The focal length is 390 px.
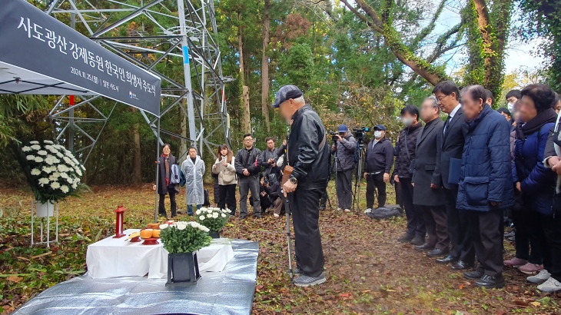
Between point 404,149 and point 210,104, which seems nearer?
point 404,149

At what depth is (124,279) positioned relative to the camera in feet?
12.8

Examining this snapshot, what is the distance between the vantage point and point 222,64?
21.1 m

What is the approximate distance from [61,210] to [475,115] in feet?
35.7

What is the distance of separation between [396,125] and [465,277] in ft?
40.1

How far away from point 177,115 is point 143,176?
3.76 m

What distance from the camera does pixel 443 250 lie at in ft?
15.3

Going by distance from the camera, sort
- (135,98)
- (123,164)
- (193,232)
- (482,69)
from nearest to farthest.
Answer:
(193,232) < (135,98) < (482,69) < (123,164)

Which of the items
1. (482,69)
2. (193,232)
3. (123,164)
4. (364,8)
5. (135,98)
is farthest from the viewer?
(123,164)

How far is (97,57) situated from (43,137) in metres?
1.85

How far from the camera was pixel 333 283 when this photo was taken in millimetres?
3822

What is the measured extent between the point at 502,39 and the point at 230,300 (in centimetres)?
1061

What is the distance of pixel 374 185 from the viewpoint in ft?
26.1

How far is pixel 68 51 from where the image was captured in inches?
146

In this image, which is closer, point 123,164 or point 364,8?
point 364,8

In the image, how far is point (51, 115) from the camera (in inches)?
447

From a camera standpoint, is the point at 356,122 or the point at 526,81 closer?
the point at 356,122

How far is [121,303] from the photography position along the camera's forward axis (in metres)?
3.18

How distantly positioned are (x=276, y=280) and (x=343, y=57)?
1970 cm

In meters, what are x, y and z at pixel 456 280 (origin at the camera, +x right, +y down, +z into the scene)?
(1.72, 1.21, 3.80)

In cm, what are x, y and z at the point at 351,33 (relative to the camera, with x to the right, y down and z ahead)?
(382, -668, 2094)

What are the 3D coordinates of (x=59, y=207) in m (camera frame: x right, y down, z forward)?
(-6.29, 1.43, 11.08)

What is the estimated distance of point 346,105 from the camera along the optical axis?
1806 cm
